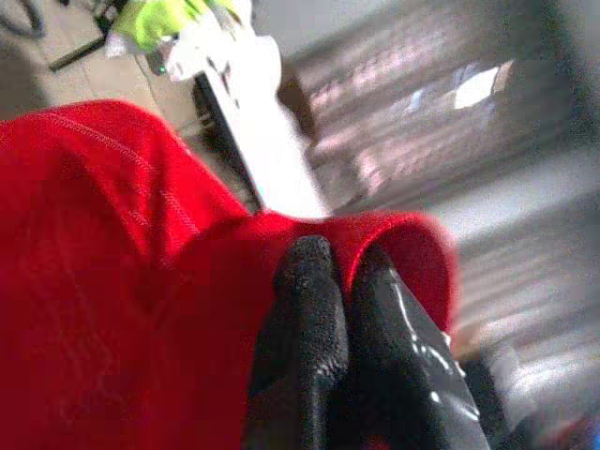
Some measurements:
Work out how far pixel (270, 143) is from the camera's viewpoint.
[A] 910 millimetres [B] 589 millimetres
A
Guess how far pixel (336, 325) is from the lens.
[A] 103 millimetres [B] 174 millimetres [C] 295 millimetres [D] 61 millimetres
D
What distance separates pixel (258, 132) from pixel (353, 319)?
[A] 813 millimetres [B] 392 millimetres
A
Need depth of pixel (353, 319) from the camera.
[A] 67 millimetres [B] 107 millimetres
A
Distance between pixel (336, 325) and pixel (270, 143) please
[A] 880 millimetres [B] 572 millimetres
A
